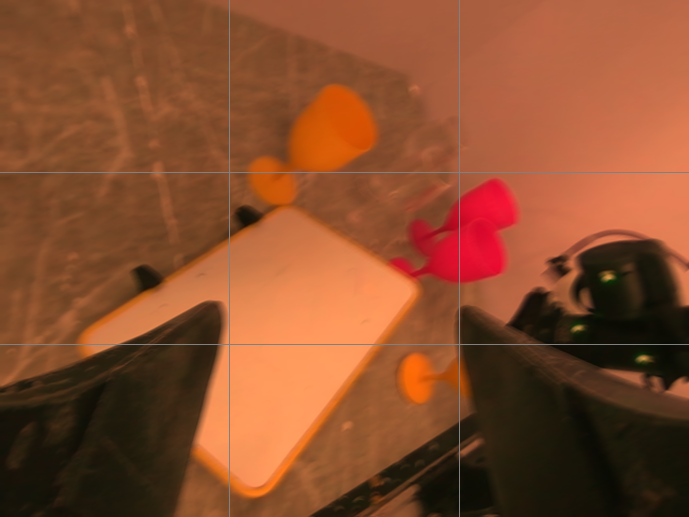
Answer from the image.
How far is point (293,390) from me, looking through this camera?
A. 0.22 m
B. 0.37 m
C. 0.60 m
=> B
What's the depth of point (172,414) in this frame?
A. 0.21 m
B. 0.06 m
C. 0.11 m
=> C
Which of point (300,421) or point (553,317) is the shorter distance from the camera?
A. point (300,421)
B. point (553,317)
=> A
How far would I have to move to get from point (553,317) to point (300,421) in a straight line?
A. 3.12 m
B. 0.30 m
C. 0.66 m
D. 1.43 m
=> B
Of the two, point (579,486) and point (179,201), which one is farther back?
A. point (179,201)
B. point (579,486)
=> A
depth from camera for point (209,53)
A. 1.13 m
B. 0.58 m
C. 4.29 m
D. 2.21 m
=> B
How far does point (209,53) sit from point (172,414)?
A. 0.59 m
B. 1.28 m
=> A
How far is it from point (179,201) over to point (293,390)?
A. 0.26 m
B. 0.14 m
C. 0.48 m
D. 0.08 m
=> A
